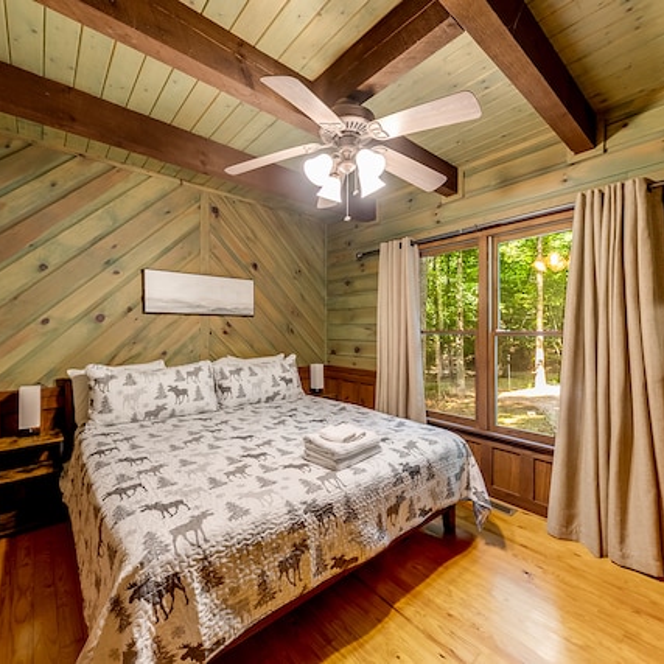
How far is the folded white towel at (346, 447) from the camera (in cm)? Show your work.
Opposite edges: (304, 446), (380, 446)
True span: about 37.1 cm
Span in pixels = 380 - 304 = 76 px
Focal length: about 370 px
Distance = focal length * true span / span in pixels = 370 * 37.1 / 76 = 180.6 cm
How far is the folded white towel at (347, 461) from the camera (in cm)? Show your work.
Opposite edges: (304, 451), (379, 451)
True span: about 36.4 cm
Span in pixels = 379 - 304 = 75 px
Distance = focal length * true span / span in pixels = 370 * 36.4 / 75 = 179.6 cm
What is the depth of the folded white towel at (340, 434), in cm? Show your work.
Opposite edges: (319, 433), (366, 433)
True span: about 24.4 cm
Span in pixels = 366 - 319 = 47 px
Distance = focal length * true span / span in pixels = 370 * 24.4 / 47 = 192.1 cm
